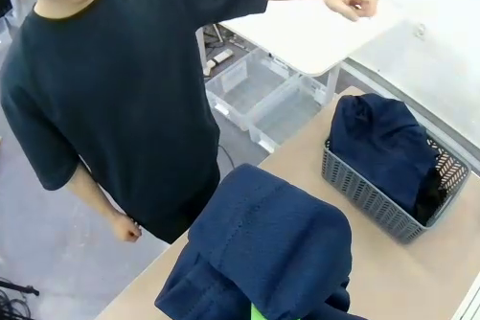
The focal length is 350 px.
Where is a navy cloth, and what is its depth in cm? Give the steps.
Location: (377, 137)
Edges: (338, 104), (428, 175)
Size in pixels = √((428 − 338)² + (175 − 104)²) = 115 px
Physical size ≈ 25.8 cm
Distance = focal length × physical size / size in pixels = 350 × 25.8 / 115 = 78.5 cm
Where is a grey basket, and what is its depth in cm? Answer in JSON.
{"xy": [366, 197], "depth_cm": 74.5}
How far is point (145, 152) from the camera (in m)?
0.722
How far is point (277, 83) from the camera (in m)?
2.115
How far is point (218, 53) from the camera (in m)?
2.220
